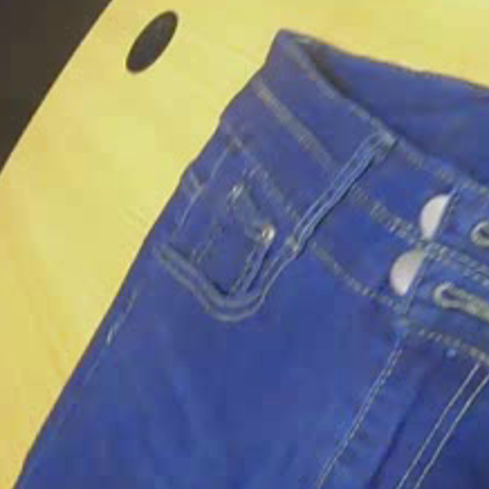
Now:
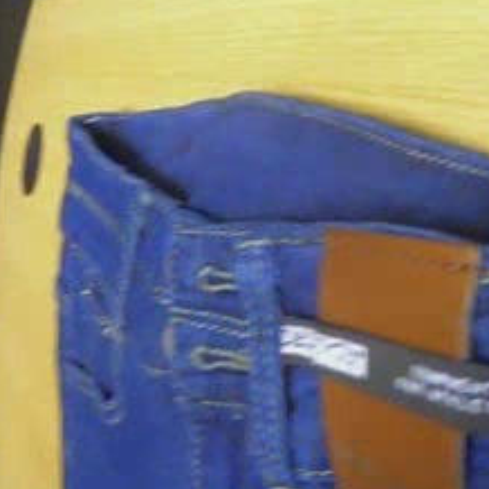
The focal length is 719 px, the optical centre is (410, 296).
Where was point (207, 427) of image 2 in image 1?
[409, 354]
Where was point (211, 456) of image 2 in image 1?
[400, 380]
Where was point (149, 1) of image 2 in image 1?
out of view
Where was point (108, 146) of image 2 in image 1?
[327, 74]
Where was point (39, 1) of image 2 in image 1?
out of view
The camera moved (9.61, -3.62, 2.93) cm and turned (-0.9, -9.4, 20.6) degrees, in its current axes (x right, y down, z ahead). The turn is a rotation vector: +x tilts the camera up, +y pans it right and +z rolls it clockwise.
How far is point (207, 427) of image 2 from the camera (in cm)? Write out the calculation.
Match in image 1: (409, 354)
Lens distortion: too large to triangulate
Depth ~ 19.7 cm
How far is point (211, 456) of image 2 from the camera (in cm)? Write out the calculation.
Match in image 1: (400, 380)
Lens distortion: too large to triangulate
Depth ~ 19.7 cm
